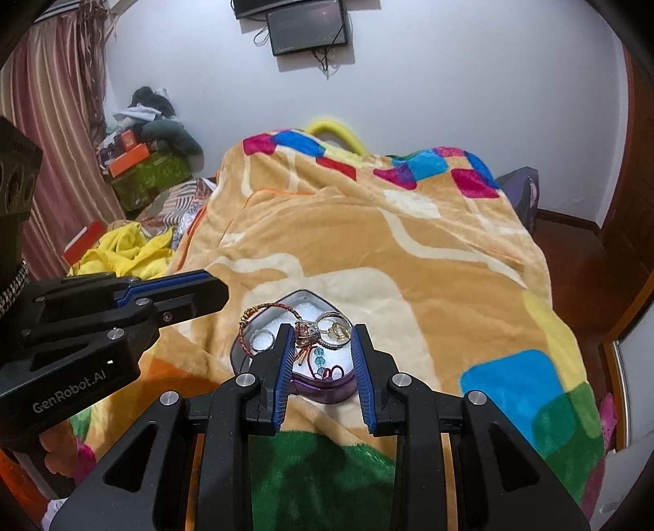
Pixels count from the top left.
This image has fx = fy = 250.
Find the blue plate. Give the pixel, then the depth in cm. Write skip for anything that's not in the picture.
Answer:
skip
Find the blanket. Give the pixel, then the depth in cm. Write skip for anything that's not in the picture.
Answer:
x=368, y=245, 28 cm
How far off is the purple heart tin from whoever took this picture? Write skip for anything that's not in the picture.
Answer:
16 cm.
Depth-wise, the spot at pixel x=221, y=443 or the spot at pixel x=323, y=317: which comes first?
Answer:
The spot at pixel x=221, y=443.
